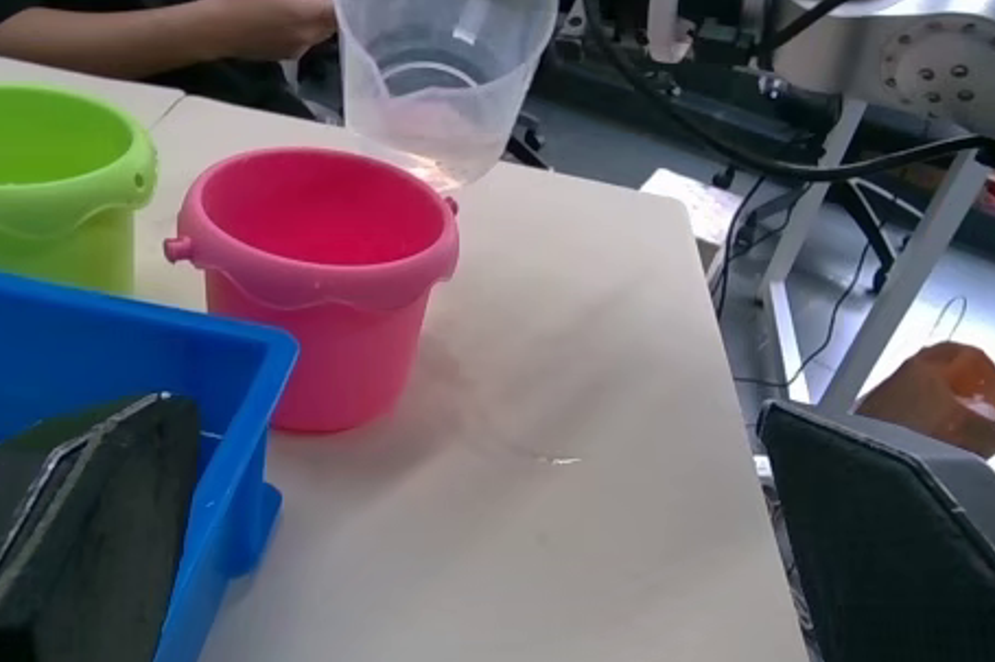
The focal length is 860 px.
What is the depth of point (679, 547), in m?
0.35
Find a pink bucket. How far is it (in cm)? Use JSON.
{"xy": [320, 245], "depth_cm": 40.3}
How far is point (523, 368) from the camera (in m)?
0.45
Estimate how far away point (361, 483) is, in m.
0.36
